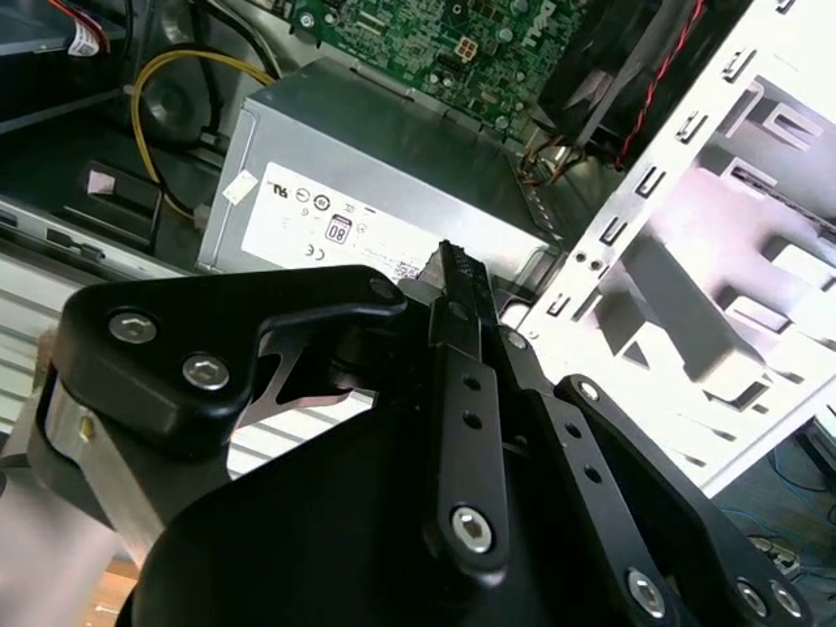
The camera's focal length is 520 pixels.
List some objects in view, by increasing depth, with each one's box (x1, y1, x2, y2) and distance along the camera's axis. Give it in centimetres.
- silver power supply unit: [199, 59, 559, 287]; 20.3 cm
- yellow cable: [131, 50, 274, 219]; 28.0 cm
- green circuit board: [269, 0, 587, 140]; 30.8 cm

